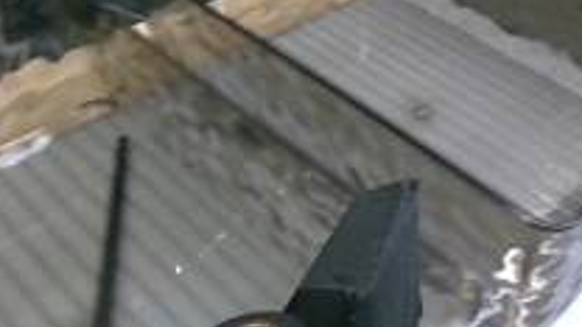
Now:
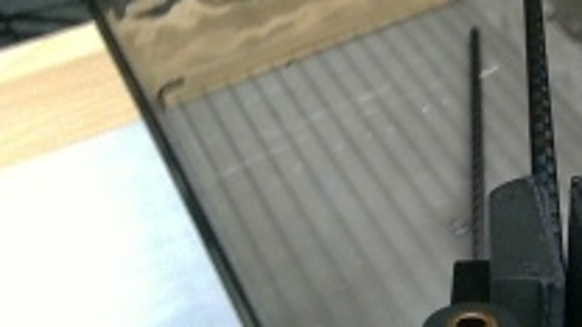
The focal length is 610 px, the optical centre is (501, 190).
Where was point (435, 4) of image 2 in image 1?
[90, 116]
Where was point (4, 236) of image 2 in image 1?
out of view
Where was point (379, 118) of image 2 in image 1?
[6, 242]
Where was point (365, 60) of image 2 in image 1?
out of view
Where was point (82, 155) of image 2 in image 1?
out of view
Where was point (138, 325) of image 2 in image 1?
out of view
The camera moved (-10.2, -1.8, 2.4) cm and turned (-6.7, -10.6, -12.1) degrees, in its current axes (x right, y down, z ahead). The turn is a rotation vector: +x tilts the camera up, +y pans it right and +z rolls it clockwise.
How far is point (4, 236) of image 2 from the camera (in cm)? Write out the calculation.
In image 1: out of view, so can't triangulate
Depth: about 22.2 cm
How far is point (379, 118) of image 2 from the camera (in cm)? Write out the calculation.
In image 1: (6, 242)
Lens distortion: small
With the camera's turn undone = (6, 242) rotated by (6.7, 10.6, 12.1) degrees = (175, 87)
Parallax in x = 175 - 379 = -204 px
Pixels from centre = 175 - 501 = -326 px
Depth = (focal length * move right - pixels from centre * move ahead) / parallax = (610 * (-10.2) - (-326) * 2.4) / (-204) = (-6222 - (-782.4)) / (-204) = -5439.6 / (-204) = 26.7 cm
